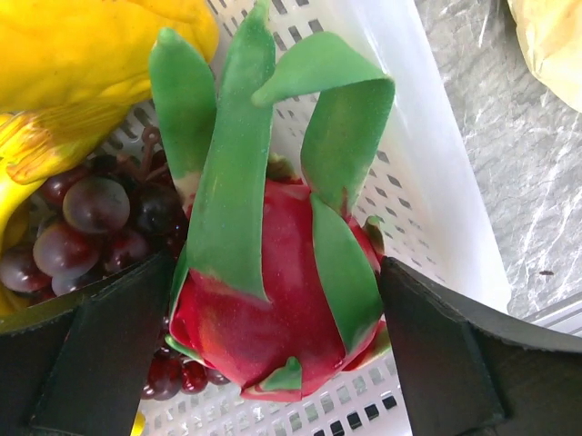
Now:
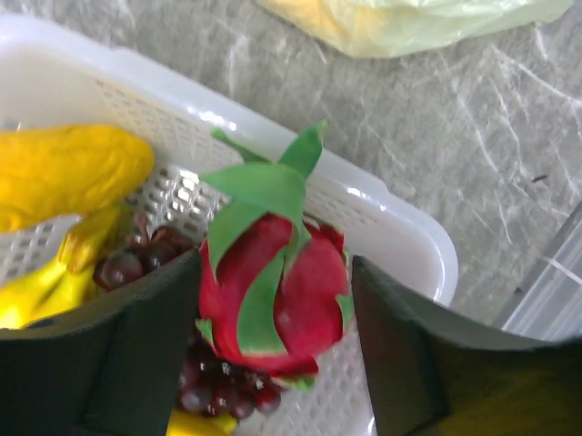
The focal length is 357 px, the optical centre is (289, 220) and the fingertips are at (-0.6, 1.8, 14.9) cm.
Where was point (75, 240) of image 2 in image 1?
[41, 134]
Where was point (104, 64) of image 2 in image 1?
out of view
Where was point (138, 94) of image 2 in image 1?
out of view
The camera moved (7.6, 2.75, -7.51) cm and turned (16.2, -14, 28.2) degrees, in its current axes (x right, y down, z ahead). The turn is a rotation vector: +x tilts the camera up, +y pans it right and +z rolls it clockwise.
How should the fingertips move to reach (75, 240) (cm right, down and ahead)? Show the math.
Same point in image 1: (41, 134)
Lens distortion: small
Corrected for the turn = (41, 134) rotated by (-16.2, 14, -28.2) degrees = (162, 330)
Shift in y = 330 − 240 = 90 px
Pixels from centre = 330 − 220 = 110 px
Depth = (focal length × move down − pixels from centre × move ahead) / shift = (357 × 2.75 − 110 × (-7.51)) / 90 = (981.75 − (-826.1)) / 90 = 1807.85 / 90 = 20.1 cm
Right of the camera ≈ -12.2 cm
Down from the camera ≈ 1.1 cm
From the fingertips = (right, down, depth) − fingertips = (-12.2, 1.1, 20.1) − (-0.6, 1.8, 14.9) = (-11.6, -0.7, 5.2) cm
Is that point where the fingertips would close? no
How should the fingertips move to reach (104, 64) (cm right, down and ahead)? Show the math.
Same point in image 1: out of view, so can't triangulate
Estimated depth ≈ 15.7 cm
Right of the camera ≈ -8.3 cm
Down from the camera ≈ -7.0 cm
From the fingertips = (right, down, depth) − fingertips = (-8.3, -7.0, 15.7) − (-0.6, 1.8, 14.9) = (-7.7, -8.8, 0.8) cm
Is that point where the fingertips would close? no
